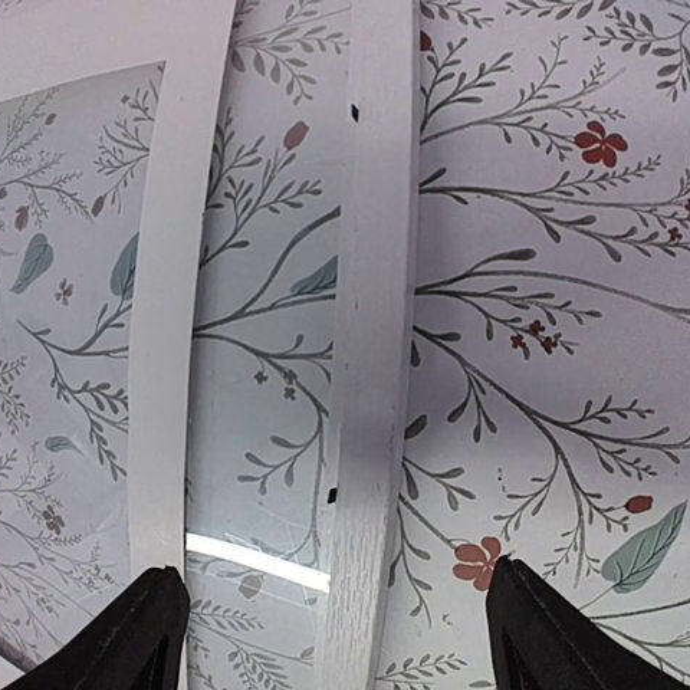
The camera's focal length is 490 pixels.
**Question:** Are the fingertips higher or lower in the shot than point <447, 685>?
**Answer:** Higher.

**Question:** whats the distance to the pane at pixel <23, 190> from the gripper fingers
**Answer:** 20.9 cm.

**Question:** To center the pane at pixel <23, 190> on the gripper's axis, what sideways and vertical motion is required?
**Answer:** Left: 14.0 cm, then up: 7.0 cm.

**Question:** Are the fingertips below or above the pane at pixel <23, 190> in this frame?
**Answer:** Below.

